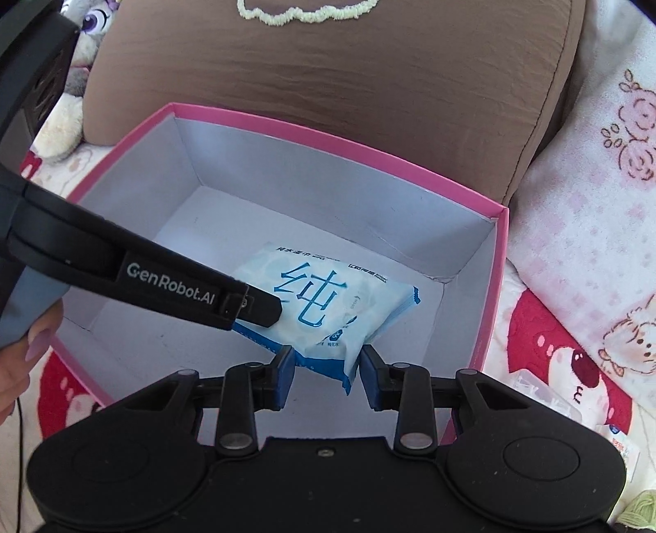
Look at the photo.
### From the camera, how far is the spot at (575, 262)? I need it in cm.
19.4 centimetres

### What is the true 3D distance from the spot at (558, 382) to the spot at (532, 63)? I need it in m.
0.268 metres

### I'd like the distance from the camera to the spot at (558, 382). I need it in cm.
21.6 centimetres

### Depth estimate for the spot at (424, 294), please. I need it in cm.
25.3 centimetres

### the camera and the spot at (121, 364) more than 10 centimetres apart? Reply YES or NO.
YES

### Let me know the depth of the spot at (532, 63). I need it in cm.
12.3 centimetres

